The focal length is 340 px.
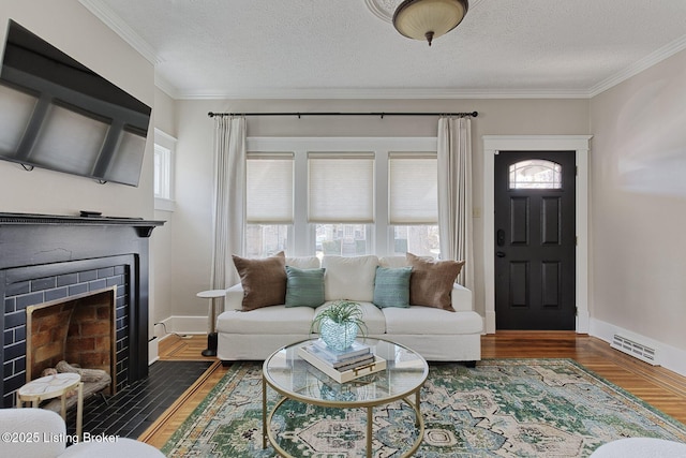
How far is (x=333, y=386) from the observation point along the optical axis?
65.8 inches

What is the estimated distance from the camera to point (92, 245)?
217 cm

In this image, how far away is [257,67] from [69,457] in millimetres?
3163

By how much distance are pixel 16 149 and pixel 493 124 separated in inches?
160

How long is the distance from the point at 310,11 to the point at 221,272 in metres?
2.61

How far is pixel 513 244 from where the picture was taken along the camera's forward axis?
152 inches

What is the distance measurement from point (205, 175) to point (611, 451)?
3.88m

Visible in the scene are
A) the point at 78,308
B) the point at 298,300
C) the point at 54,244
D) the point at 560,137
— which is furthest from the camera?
the point at 560,137

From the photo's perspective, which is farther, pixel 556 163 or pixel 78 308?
pixel 556 163

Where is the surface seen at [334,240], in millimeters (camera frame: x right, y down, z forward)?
(-93, 136, 3875)

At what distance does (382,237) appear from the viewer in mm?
3838

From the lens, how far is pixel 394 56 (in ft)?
9.90

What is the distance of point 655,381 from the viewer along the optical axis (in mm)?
2637

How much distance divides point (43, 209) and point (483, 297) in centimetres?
392

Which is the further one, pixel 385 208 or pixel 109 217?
pixel 385 208

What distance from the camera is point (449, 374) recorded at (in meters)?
2.71

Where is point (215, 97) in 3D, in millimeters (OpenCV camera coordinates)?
(-1437, -1492, 3799)

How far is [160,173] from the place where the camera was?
12.1 ft

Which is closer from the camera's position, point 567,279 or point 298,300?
point 298,300

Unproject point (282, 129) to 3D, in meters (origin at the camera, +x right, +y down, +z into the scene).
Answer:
(-0.69, -1.14, 3.84)

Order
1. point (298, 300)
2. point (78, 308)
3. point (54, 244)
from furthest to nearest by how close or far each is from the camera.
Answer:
point (298, 300) > point (78, 308) > point (54, 244)

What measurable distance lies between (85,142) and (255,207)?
1.87 meters

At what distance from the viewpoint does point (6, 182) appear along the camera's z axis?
174cm
